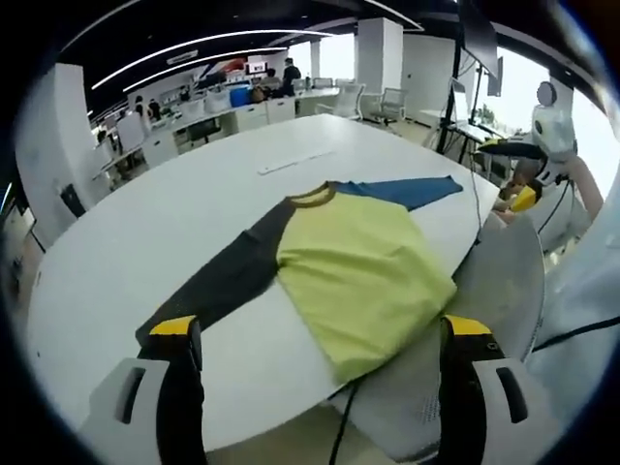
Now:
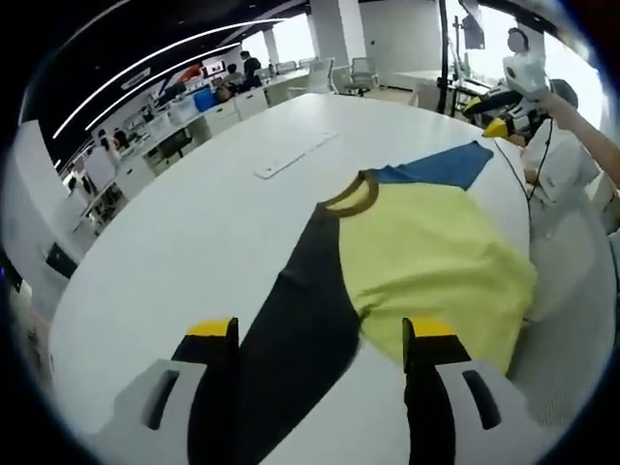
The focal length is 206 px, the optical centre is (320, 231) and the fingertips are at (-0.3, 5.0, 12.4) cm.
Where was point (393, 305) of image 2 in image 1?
[304, 264]
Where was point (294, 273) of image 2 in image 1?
[253, 233]
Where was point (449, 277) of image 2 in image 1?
[355, 259]
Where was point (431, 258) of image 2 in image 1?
[348, 244]
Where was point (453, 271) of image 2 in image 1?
[361, 256]
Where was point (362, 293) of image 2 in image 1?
[285, 250]
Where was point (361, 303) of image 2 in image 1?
[281, 256]
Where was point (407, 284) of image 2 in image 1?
[319, 254]
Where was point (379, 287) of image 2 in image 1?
[297, 250]
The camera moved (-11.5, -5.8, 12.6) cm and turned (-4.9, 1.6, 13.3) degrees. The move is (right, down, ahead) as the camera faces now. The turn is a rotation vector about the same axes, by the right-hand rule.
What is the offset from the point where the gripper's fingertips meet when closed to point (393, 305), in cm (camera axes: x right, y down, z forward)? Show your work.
In image 1: (304, 264)
Lens distortion: too large to triangulate
Depth by eye ≈ 22.9 cm
Right of the camera ≈ 9.0 cm
Down from the camera ≈ 9.1 cm
From the fingertips = (right, down, depth) - fingertips = (9.0, 9.1, 22.9) - (-0.3, 5.0, 12.4) = (9.3, 4.1, 10.5) cm
Would closing now pinch that exact spot? no
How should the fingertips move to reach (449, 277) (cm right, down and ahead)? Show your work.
In image 1: (355, 259)
Lens distortion: too large to triangulate
Depth by eye ≈ 23.1 cm
Right of the camera ≈ 17.3 cm
Down from the camera ≈ 6.2 cm
From the fingertips = (right, down, depth) - fingertips = (17.3, 6.2, 23.1) - (-0.3, 5.0, 12.4) = (17.6, 1.2, 10.7) cm
Would closing now pinch that exact spot? no
